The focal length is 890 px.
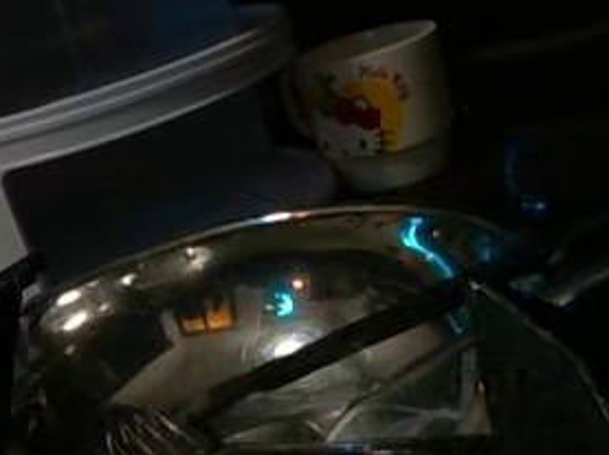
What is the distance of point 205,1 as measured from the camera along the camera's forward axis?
1.895 feet

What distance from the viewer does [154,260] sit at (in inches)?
10.08

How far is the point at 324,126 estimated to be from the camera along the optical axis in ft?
1.739

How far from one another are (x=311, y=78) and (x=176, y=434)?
0.364 meters

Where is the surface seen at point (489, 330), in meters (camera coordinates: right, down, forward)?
(0.021, 0.012, 0.108)

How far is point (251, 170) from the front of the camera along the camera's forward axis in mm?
567

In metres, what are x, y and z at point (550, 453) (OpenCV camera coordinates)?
(0.024, 0.022, 0.092)

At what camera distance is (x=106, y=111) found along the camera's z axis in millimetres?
417

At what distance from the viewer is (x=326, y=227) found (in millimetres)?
248

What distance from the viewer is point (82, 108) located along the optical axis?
41.5 cm

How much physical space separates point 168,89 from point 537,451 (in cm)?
35.3

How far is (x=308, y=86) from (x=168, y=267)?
11.40 inches

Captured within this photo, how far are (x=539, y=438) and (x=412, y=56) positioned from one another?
0.430 metres

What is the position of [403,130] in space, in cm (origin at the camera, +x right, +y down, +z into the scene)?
(5.5, -5.7, 51.6)

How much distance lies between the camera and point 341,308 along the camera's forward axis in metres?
0.225

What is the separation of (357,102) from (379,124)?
0.058 ft

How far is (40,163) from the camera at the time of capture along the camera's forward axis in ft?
1.443
